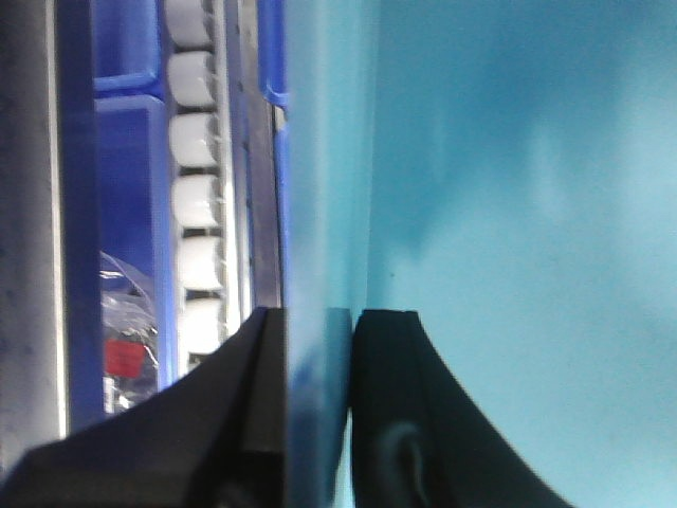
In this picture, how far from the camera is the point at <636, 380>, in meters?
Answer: 0.181 meters
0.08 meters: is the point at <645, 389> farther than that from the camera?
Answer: yep
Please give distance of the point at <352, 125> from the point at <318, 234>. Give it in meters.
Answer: 0.059 meters
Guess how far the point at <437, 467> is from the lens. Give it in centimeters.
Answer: 6.7 centimeters
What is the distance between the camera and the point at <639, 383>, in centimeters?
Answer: 18.1 centimeters
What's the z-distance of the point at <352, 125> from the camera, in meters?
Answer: 0.161 meters
